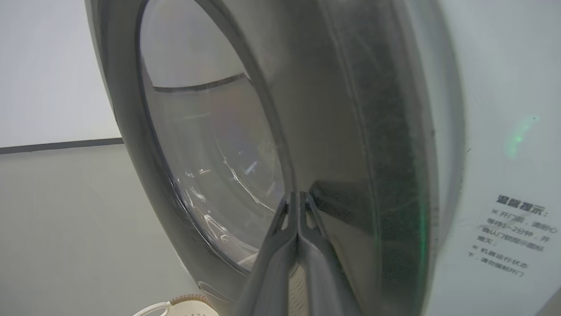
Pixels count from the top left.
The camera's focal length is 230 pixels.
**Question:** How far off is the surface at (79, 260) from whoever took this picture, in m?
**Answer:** 0.679 m.

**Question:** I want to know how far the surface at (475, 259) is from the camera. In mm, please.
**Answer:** 107 mm.

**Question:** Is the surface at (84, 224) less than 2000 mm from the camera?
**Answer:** Yep.

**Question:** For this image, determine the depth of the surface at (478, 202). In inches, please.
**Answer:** 3.9 in.

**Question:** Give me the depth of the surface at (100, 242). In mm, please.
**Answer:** 744 mm.

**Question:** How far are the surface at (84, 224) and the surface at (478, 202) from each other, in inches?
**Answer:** 42.8 in.

